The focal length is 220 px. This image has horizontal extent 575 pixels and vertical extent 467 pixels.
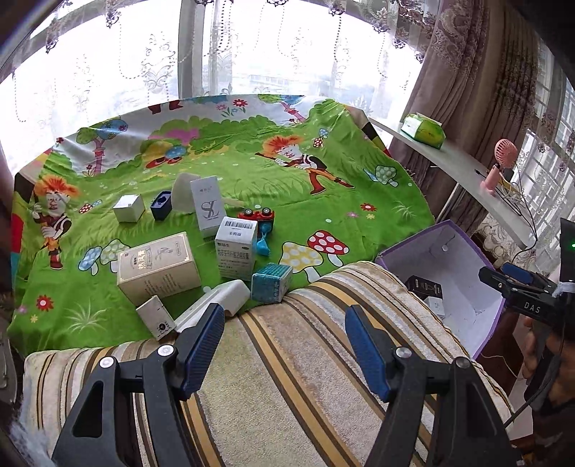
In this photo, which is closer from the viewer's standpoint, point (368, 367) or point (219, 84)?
point (368, 367)

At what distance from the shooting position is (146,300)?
0.750ft

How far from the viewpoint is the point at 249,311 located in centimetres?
21.1

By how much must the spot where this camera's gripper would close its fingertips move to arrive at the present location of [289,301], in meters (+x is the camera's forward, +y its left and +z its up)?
(0.080, -0.006, -0.016)

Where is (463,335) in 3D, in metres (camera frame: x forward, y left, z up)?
(0.346, -0.403, -0.194)

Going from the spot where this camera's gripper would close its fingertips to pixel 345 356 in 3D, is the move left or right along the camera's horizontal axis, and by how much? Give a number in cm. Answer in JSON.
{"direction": "right", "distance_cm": 4.5}

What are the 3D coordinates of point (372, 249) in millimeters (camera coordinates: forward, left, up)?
(335, -142, -1)

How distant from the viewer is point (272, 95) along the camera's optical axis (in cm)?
61.9

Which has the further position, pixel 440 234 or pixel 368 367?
pixel 440 234

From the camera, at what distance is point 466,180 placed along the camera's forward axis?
42.8cm

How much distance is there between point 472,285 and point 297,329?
513 millimetres

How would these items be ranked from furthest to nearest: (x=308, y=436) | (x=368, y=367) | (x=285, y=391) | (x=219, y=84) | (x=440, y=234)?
(x=219, y=84)
(x=440, y=234)
(x=285, y=391)
(x=308, y=436)
(x=368, y=367)

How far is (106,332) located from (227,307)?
17.2cm

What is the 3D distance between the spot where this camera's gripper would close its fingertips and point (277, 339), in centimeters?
4.5

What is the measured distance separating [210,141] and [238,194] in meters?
0.258

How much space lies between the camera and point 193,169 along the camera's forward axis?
45.4 cm

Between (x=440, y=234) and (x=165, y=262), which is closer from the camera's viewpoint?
(x=165, y=262)

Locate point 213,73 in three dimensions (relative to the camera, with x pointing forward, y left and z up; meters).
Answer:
(0.505, 0.218, 0.544)

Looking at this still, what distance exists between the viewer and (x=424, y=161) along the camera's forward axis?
3.215 feet

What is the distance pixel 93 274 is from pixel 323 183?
46.0 cm

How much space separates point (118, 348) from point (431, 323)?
303mm

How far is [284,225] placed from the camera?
0.352m

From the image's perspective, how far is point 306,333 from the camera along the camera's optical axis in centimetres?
16.2

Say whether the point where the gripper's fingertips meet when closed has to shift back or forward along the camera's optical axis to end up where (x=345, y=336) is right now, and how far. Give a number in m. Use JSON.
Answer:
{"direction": "forward", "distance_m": 0.025}

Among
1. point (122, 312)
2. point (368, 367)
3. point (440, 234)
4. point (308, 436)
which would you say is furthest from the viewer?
point (440, 234)

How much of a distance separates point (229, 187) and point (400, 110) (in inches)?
36.03

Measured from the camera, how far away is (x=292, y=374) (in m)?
0.132
